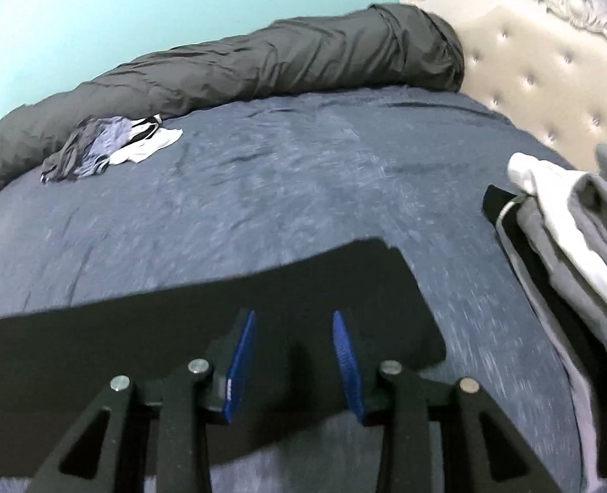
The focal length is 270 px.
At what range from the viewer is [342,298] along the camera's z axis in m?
0.19

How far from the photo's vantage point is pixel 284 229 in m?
0.28

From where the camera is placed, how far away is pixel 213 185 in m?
0.35

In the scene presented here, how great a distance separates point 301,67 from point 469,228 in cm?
54.3

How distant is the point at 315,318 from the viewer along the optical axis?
186 mm

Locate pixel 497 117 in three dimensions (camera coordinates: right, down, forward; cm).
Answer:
(47.6, -31.6, 46.6)

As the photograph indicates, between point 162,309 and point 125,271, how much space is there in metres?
0.10

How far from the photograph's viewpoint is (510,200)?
228mm

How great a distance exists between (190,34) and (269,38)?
1.077ft

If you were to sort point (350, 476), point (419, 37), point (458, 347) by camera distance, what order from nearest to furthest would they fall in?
point (350, 476), point (458, 347), point (419, 37)

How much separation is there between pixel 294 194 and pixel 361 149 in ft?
0.50

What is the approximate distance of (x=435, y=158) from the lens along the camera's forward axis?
36.7 cm

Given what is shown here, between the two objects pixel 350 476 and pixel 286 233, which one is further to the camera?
pixel 286 233

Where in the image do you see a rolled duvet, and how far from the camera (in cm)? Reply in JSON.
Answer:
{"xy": [251, 68], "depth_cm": 53.9}

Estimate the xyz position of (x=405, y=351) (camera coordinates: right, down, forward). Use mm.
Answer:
(70, 71, 163)

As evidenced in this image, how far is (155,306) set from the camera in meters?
0.19

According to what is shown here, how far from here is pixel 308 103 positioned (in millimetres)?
548

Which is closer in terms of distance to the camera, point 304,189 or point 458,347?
point 458,347
